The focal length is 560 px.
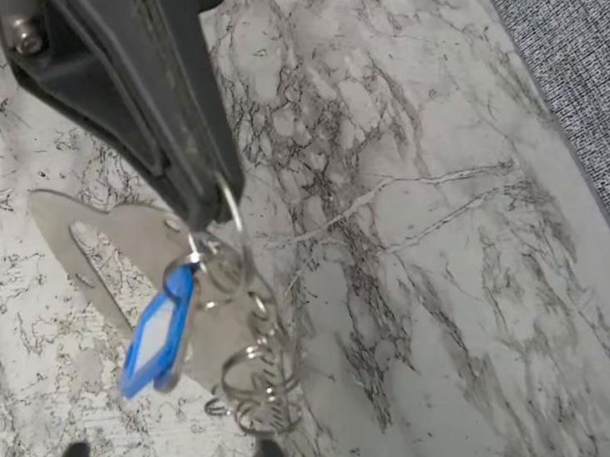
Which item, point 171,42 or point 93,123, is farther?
point 93,123

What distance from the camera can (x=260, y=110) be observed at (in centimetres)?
53.7

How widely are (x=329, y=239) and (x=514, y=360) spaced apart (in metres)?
0.18

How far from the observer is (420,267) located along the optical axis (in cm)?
53.8

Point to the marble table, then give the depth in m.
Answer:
(438, 279), 0.541 m

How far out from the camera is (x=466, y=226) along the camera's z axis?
58.2cm

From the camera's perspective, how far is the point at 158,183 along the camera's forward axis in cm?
11.2

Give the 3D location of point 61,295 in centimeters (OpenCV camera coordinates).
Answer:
(-17.8, 4.7, 38.9)

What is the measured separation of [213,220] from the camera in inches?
4.10

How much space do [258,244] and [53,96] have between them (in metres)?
0.35

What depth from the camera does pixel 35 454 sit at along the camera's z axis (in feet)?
1.14

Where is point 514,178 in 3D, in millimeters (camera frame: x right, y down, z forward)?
(204, -53, 637)

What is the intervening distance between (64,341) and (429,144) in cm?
40.3

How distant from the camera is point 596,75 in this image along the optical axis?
2.312ft

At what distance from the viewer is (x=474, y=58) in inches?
27.51

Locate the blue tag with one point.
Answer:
(160,336)

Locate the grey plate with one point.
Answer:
(135,219)

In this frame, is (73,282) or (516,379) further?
(516,379)

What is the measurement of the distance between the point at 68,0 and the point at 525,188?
23.80 inches

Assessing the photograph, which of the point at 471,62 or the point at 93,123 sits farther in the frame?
the point at 471,62
